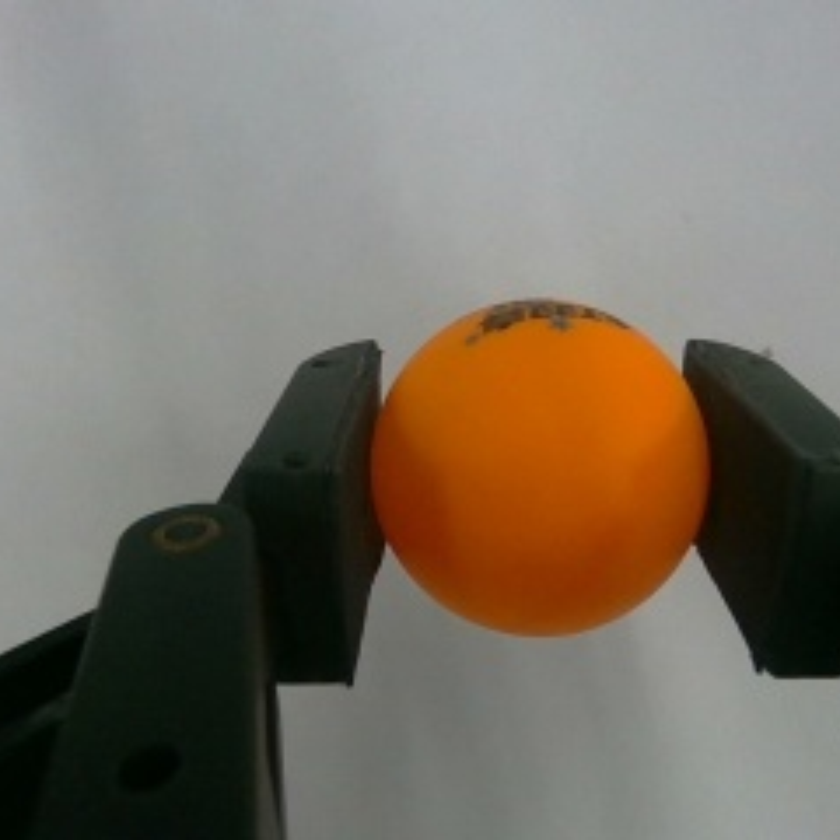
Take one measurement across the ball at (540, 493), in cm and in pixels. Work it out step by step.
Real span: about 4.1 cm
Edge pixels: (540, 302), (540, 635)
Span in the image = 635 - 302 = 333 px
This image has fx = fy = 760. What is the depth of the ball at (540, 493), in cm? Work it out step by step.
Depth = focal length * real span / span in the image = 760 * 4.1 / 333 = 9.4 cm
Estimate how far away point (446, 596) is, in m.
0.094
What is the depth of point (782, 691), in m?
0.166
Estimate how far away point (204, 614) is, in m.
0.062
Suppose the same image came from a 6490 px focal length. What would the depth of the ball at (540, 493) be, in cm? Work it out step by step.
Depth = focal length * real span / span in the image = 6490 * 4.1 / 333 = 79.9 cm
